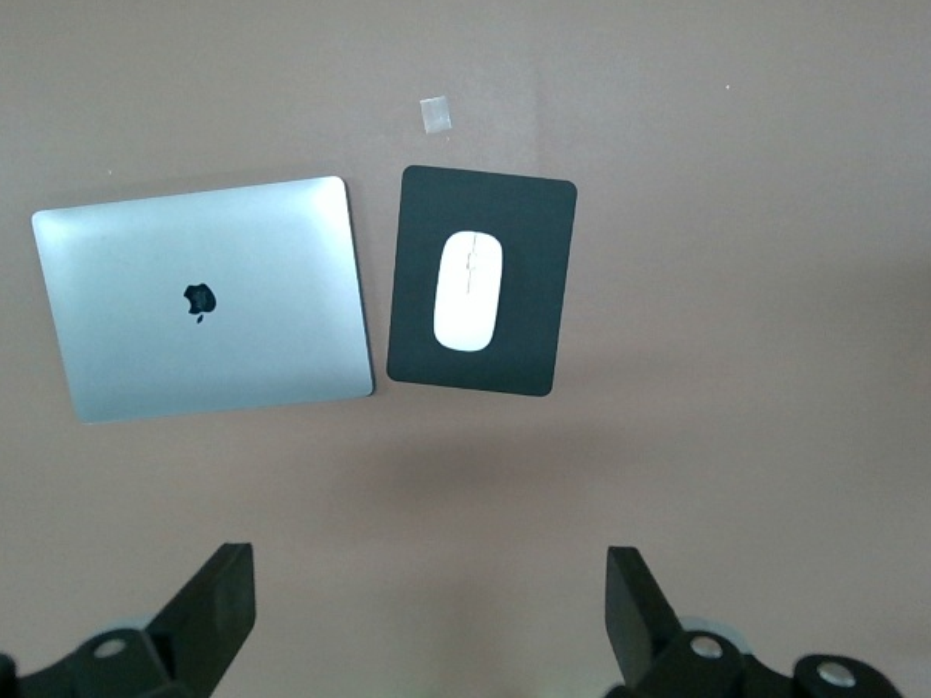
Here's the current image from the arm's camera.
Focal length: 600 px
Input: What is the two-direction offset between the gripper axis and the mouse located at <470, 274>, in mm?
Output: right by 10 millimeters, then up by 83 millimeters
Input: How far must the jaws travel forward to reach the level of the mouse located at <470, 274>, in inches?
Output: 15.8 inches
